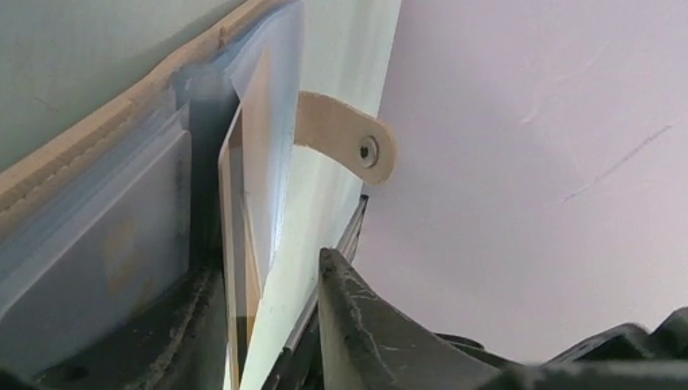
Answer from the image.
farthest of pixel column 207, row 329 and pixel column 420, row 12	pixel column 420, row 12
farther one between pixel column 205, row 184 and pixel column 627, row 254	pixel column 627, row 254
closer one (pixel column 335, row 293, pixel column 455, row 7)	pixel column 335, row 293
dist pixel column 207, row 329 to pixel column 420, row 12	24.7 inches
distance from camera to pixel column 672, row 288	28.0 inches
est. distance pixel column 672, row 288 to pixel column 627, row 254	2.5 inches
